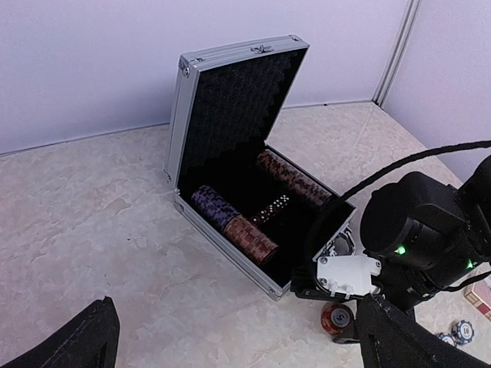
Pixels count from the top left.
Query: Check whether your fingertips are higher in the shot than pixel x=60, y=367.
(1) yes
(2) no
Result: 1
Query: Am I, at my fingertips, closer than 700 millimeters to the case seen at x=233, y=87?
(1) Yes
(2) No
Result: 1
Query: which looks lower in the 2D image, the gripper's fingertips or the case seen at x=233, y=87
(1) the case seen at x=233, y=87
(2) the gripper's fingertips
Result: 2
